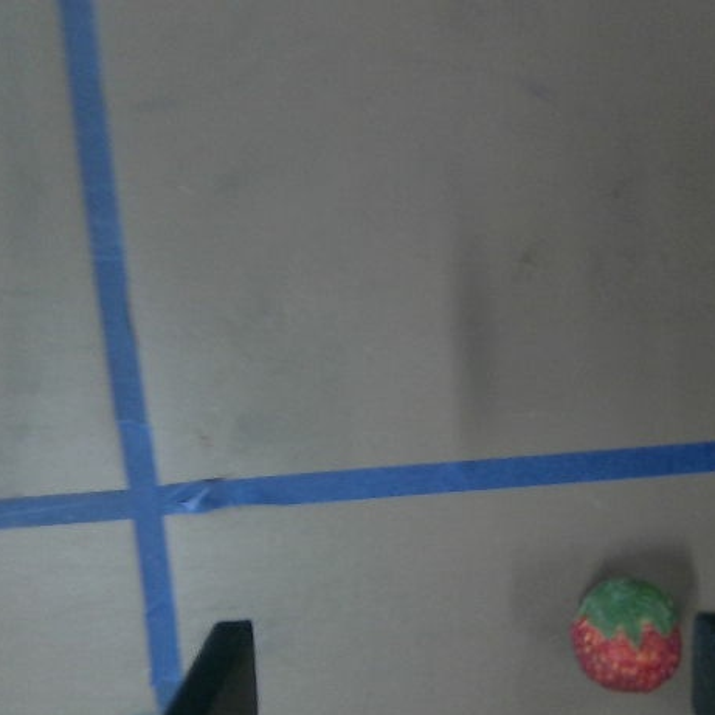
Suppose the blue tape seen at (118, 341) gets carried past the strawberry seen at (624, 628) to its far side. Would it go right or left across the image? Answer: right
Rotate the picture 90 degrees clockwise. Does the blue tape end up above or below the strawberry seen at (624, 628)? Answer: above
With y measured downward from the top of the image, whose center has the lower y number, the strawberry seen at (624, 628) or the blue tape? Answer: the blue tape
